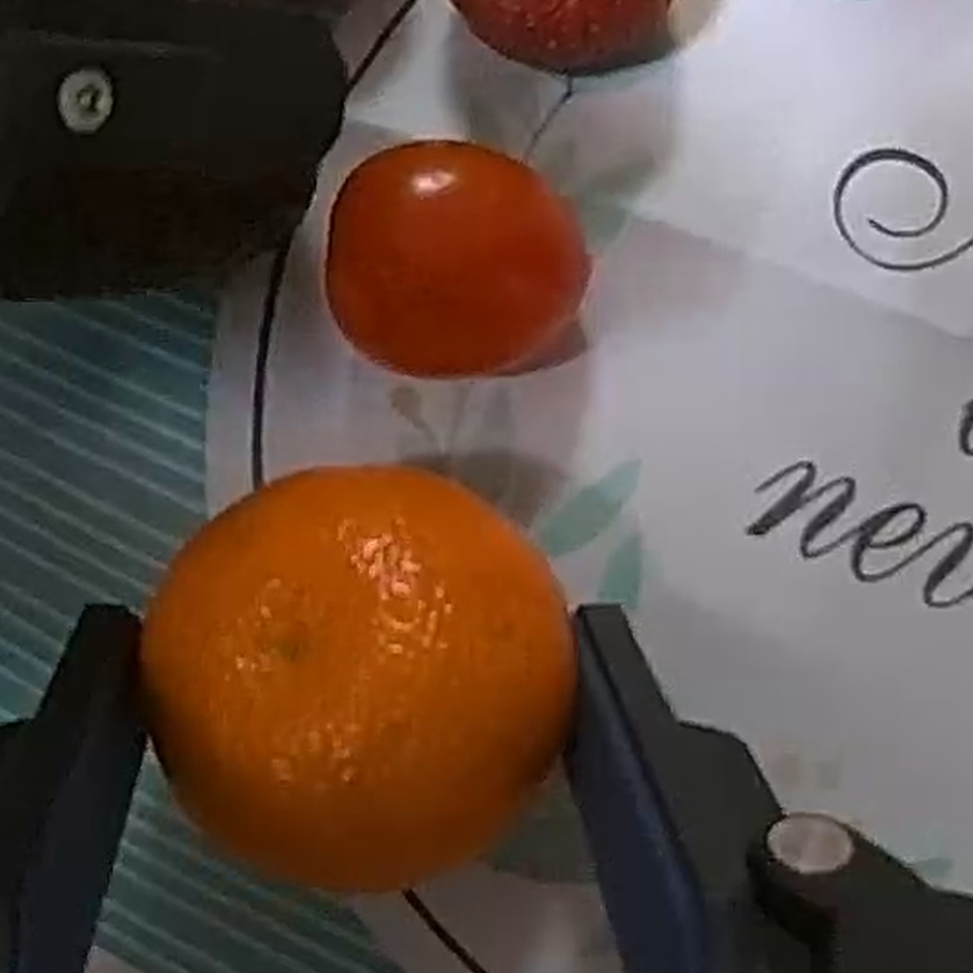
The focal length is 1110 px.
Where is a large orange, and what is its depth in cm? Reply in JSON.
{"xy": [361, 662], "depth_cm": 9.6}
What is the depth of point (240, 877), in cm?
13.0
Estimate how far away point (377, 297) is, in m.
0.122
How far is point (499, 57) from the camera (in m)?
0.145
